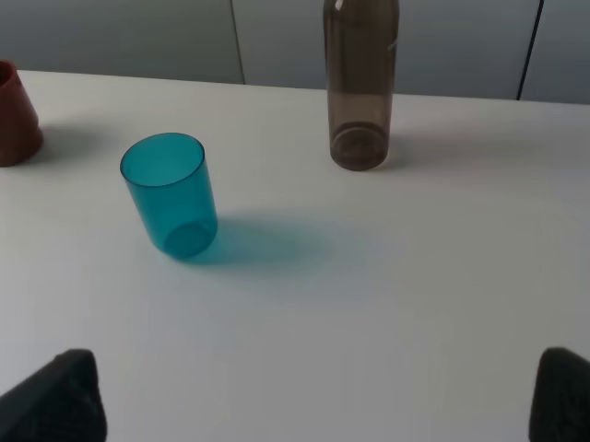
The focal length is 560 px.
- I wonder if the red cup @ (16, 114) is further away from the camera than point (313, 302). True or false?
- true
- For my depth test, please say which of point (224, 102) and point (181, 366) is the farther object.
- point (224, 102)
- Can you tell how far point (522, 83) is from the camera? Round it.
- approx. 0.78 meters
- Estimate depth: point (454, 146). Round it.
- approx. 0.61 meters
- What's the depth of point (474, 155) in this frame? Round it.
- approx. 0.60 meters
